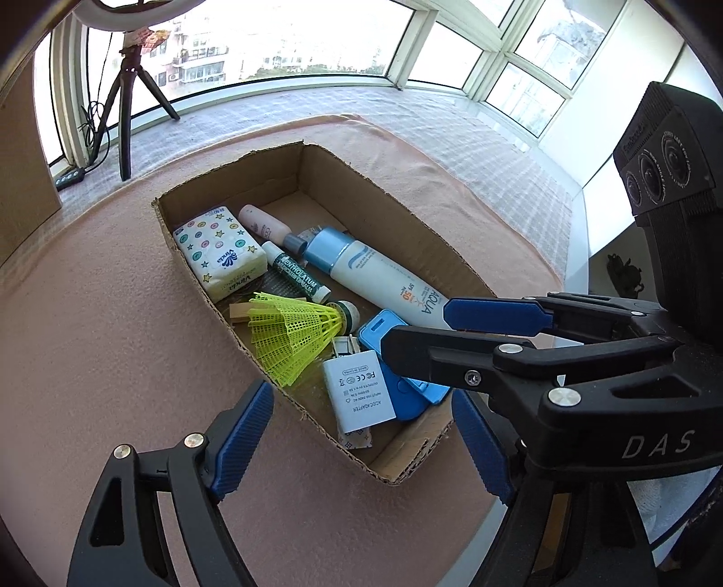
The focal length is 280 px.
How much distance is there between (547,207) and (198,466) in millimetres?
782

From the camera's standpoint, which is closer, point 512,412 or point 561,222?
point 512,412

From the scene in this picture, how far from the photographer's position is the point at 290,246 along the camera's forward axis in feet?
0.749

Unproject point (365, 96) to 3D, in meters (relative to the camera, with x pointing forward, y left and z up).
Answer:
(0.573, -0.005, 0.554)

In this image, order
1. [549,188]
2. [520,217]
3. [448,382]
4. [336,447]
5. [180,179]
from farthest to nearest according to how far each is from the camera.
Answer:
[549,188]
[520,217]
[180,179]
[336,447]
[448,382]

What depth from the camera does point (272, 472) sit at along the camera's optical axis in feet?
0.522

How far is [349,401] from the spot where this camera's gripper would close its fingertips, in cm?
3.6

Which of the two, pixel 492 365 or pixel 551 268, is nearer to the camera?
pixel 492 365

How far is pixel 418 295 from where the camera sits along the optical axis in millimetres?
223

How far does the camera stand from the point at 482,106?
3.572 ft

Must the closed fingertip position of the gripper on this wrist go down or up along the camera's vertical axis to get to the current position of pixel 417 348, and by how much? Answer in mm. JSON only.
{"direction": "up", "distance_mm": 21}

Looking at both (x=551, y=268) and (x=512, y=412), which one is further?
(x=551, y=268)

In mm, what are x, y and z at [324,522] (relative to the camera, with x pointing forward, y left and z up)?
(150, 27, -149)

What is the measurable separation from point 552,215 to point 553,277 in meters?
0.279

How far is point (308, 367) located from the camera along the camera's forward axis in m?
0.198

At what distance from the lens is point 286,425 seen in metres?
0.179

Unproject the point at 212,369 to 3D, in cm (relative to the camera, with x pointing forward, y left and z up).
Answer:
(18.1, 11.2, -4.5)

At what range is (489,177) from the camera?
50.3 centimetres

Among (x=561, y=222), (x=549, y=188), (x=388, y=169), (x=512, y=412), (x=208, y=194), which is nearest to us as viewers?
(x=512, y=412)

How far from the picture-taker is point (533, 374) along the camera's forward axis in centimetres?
6.1

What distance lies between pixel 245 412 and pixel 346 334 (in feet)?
0.406

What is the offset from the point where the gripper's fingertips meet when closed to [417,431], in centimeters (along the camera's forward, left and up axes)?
(4.1, -3.6, -4.8)

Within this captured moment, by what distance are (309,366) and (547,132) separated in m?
1.596

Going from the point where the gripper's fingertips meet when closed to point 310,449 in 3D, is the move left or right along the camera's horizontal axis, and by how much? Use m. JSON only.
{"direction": "left", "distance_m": 0.037}

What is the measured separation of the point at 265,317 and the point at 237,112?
1.451 feet

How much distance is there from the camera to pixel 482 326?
5.52 inches

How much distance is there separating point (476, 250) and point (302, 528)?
35.8 cm
